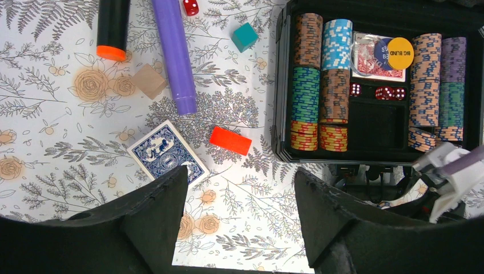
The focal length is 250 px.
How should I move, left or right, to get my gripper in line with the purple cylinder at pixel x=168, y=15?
left
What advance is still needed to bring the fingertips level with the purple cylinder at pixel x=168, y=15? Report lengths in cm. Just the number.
23.0
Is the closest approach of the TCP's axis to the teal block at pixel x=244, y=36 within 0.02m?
no
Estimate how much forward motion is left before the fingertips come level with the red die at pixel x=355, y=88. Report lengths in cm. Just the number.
20.5
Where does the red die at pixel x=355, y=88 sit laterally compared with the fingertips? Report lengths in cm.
right by 16.5
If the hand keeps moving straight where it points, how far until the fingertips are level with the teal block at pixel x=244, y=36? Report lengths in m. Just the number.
0.234
